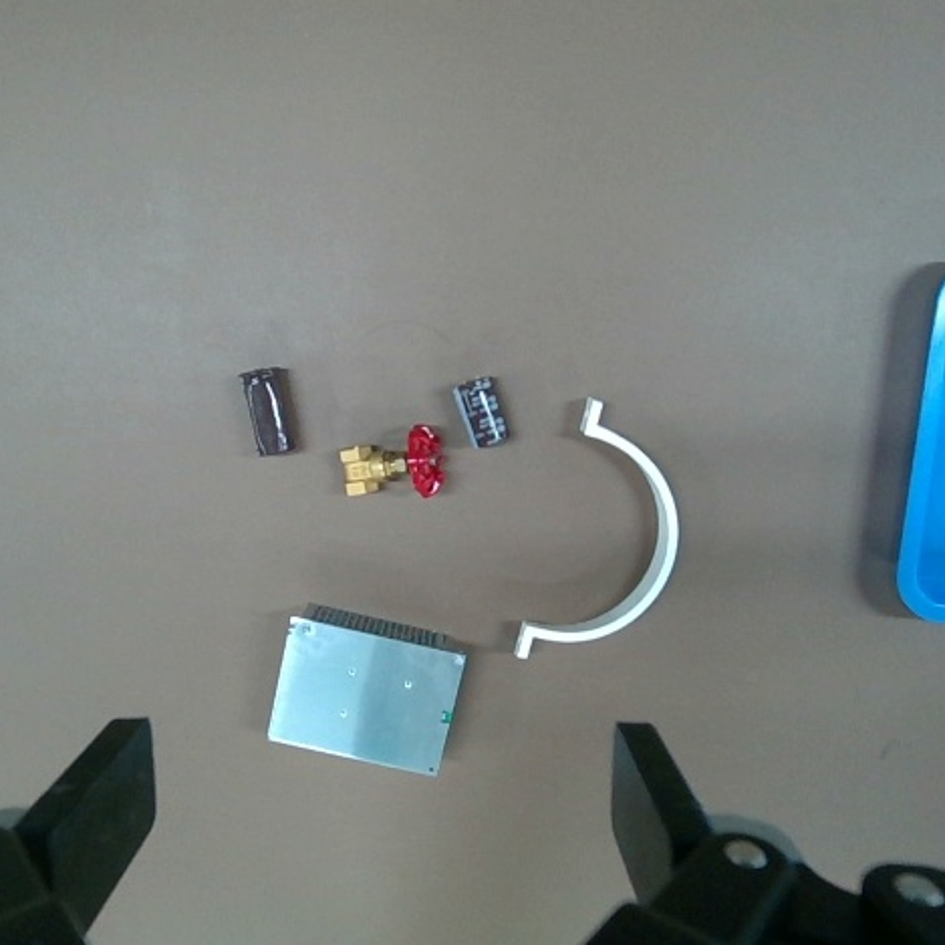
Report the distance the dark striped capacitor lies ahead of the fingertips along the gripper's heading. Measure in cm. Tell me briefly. Approximately 39.8 centimetres.
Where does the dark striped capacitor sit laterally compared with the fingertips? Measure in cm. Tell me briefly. Just about 4.7 centimetres to the right.
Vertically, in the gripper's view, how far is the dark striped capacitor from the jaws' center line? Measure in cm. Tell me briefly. Nudge it 7.0 centimetres up.
